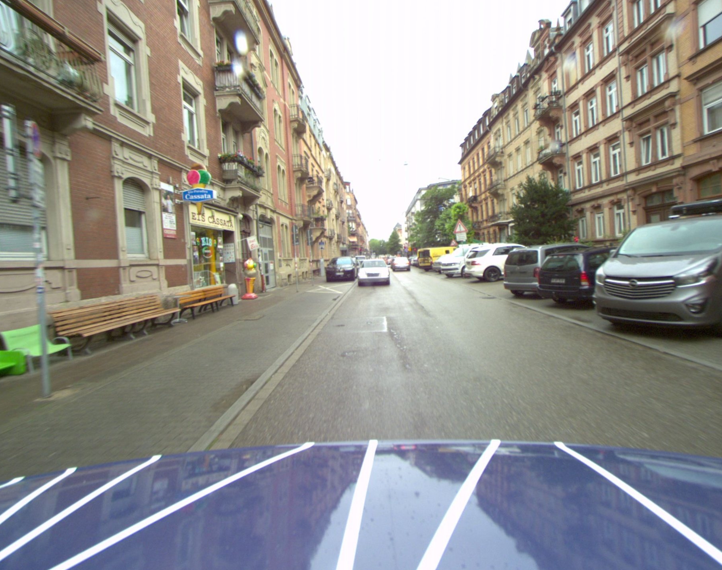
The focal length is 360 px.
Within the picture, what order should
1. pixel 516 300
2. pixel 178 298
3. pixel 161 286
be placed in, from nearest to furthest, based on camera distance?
pixel 161 286 → pixel 178 298 → pixel 516 300

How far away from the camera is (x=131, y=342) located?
7.96 meters

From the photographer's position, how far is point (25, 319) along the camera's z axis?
604 centimetres

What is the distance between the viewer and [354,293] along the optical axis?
55.0 ft

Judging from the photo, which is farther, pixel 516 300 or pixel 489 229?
pixel 489 229

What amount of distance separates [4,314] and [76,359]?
1.20 meters

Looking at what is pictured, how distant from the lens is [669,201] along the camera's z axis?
1857 centimetres

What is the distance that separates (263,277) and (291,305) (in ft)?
16.5

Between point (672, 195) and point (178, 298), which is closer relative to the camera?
point (178, 298)

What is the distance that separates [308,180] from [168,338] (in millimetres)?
21496

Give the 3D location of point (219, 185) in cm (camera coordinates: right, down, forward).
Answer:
(-514, -365, 1311)

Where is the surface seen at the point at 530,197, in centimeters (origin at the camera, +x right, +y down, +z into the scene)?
(1187, -612, 2443)

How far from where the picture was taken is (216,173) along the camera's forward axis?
1317 centimetres

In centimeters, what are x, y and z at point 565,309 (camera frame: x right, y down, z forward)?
(553, 64, 959)

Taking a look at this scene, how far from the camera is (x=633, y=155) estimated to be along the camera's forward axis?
18.6 meters

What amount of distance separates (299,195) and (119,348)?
2058 cm

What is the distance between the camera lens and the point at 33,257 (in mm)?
6598

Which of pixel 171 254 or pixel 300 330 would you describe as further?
pixel 171 254

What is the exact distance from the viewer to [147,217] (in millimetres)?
9338

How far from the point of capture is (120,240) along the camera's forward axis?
8209 mm

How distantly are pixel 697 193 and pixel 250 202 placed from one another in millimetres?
19936

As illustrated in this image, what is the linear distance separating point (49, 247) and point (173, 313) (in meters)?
3.74

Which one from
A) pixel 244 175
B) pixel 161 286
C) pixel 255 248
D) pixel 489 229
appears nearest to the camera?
pixel 161 286
